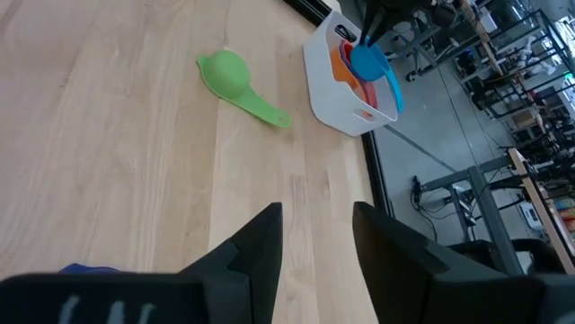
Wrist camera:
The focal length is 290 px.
Q: What planar move lines the claw up with the light blue cup at (x=370, y=63), no forward motion?
A: left: 123 mm and down: 42 mm B: left: 123 mm and up: 42 mm C: right: 123 mm and down: 42 mm D: right: 123 mm and up: 42 mm
A: D
Q: what depth is the light blue cup at (x=370, y=63) at
A: 478 mm B: 199 mm C: 308 mm
A: A
